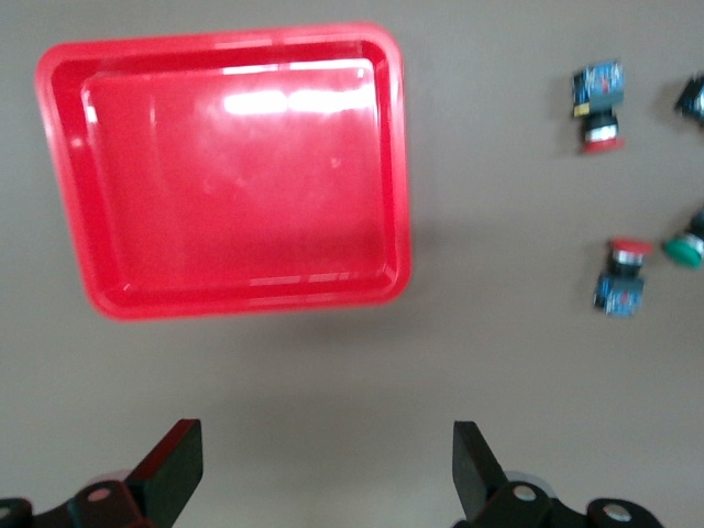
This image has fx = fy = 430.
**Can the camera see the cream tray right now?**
No.

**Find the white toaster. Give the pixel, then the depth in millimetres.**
This photo doesn't show any white toaster.

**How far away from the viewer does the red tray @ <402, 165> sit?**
Roughly 409 millimetres.

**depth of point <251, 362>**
Roughly 486 millimetres.

